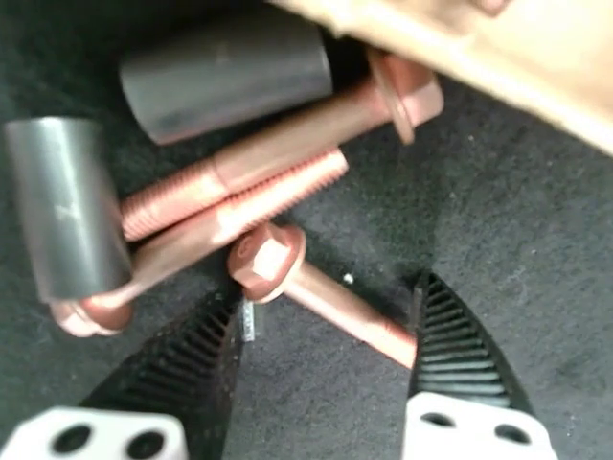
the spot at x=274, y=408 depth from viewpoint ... 16 centimetres.
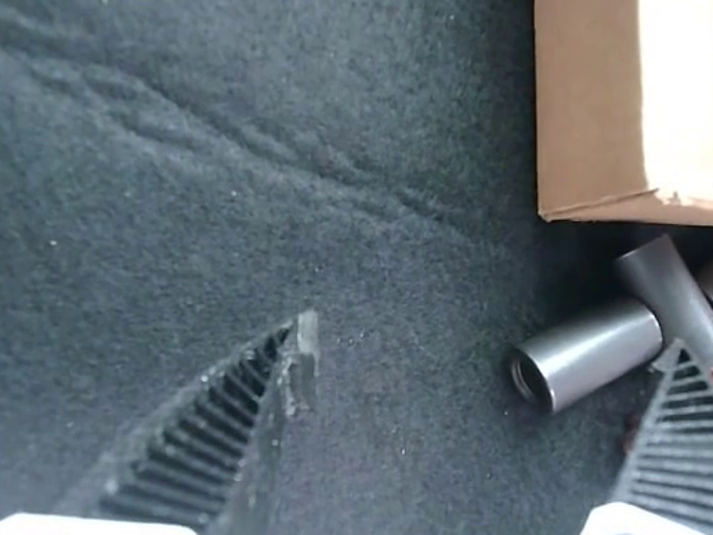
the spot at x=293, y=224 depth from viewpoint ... 14 centimetres.
